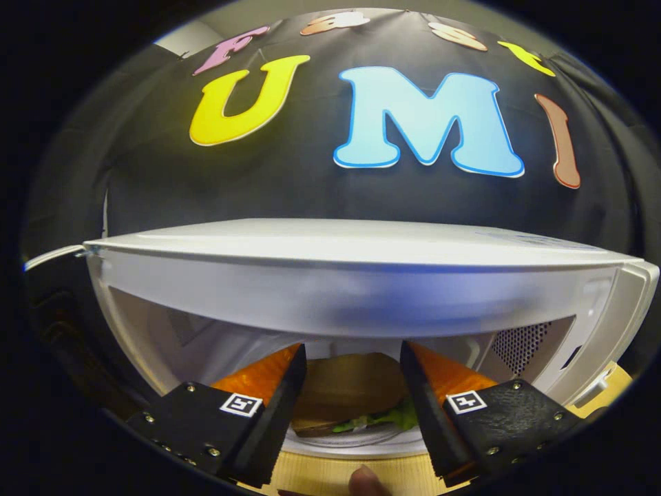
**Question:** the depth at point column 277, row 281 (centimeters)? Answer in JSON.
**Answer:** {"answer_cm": 7}

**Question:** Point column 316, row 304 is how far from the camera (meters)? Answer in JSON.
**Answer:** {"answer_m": 0.07}

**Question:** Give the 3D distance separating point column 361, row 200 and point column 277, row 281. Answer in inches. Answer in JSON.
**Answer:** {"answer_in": 12}

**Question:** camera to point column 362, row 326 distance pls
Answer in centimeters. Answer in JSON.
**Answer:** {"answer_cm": 7}

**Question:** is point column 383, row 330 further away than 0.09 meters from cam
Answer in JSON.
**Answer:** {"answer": false}

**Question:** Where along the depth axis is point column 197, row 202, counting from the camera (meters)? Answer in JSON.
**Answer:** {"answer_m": 0.42}

